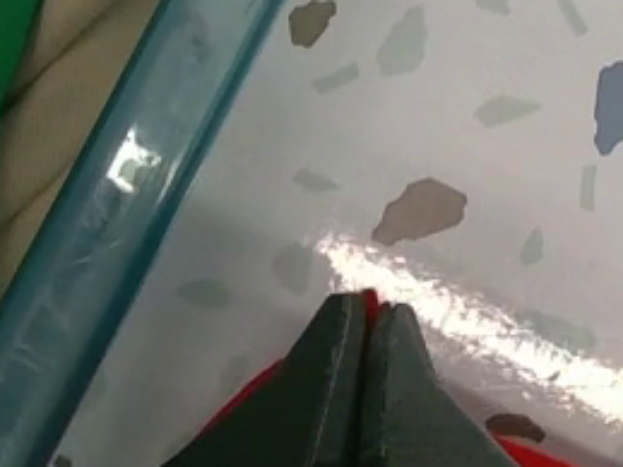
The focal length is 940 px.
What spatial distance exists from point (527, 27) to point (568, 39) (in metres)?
0.010

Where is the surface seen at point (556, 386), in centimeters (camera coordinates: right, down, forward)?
(5.7, 3.5, 21.4)

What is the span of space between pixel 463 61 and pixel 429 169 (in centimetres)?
2.6

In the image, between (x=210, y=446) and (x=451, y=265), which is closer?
(x=210, y=446)

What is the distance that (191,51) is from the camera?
0.404 ft

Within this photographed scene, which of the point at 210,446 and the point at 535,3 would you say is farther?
the point at 535,3

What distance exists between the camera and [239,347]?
0.685 feet

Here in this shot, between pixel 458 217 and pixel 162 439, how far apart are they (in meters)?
0.080

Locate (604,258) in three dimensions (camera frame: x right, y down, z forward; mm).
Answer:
(68, 6, 213)

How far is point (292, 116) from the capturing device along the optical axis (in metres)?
0.208

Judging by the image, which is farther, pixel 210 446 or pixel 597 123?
pixel 597 123

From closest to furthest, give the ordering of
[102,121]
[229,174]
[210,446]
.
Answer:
[210,446]
[102,121]
[229,174]

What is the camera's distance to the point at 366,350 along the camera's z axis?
4.73 inches

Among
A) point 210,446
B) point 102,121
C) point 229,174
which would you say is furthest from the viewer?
point 229,174

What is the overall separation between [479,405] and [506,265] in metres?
0.032

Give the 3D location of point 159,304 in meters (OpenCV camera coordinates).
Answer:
(-0.032, 0.015, 0.207)

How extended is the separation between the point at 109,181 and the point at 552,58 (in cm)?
12.5

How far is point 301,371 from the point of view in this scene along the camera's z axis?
11.2cm

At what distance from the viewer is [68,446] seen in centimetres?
20.7

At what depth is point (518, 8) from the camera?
0.210 meters

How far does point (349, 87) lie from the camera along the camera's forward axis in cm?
20.8

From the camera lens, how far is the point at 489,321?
21.2 centimetres

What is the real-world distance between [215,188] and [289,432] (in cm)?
11.8
